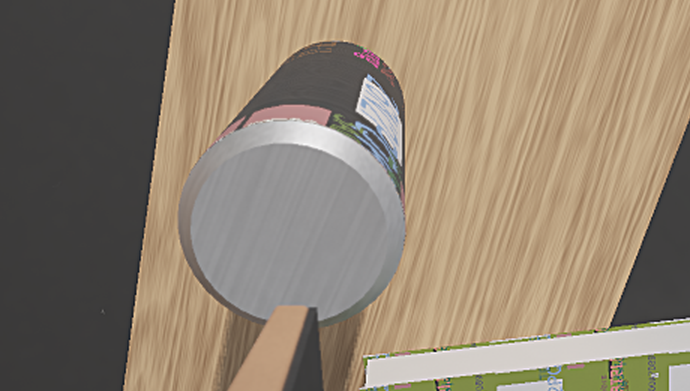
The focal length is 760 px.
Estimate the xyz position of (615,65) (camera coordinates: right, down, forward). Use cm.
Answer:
(10.6, -5.1, 29.0)

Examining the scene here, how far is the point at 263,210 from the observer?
0.177 m

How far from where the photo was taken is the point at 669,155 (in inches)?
11.81

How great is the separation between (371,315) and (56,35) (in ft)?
0.545

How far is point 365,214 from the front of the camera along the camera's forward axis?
0.575 feet

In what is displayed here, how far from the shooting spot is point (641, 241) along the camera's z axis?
1.028 ft

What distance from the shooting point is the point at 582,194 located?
30.8 cm

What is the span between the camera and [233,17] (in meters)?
0.296

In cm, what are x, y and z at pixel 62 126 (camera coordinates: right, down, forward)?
(-10.9, -2.7, 31.6)

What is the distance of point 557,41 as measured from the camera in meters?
0.289

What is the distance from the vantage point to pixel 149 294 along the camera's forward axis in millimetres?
338

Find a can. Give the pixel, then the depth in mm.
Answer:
(303, 191), 174 mm
